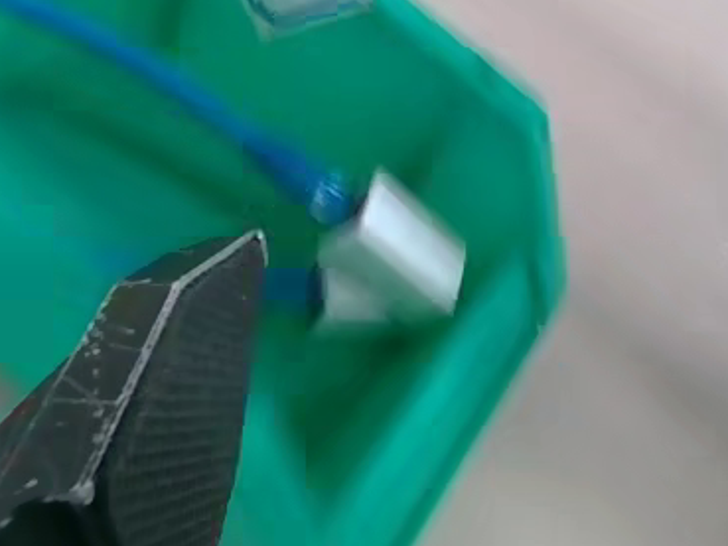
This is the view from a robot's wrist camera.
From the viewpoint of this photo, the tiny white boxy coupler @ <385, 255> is 201 millimetres away.
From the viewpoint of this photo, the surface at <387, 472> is 158 millimetres away.
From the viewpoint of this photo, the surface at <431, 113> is 215 millimetres away.
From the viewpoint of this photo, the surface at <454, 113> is 211 millimetres away.
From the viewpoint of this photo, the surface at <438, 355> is 180 millimetres away.
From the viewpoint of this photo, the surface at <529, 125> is 202 millimetres away.
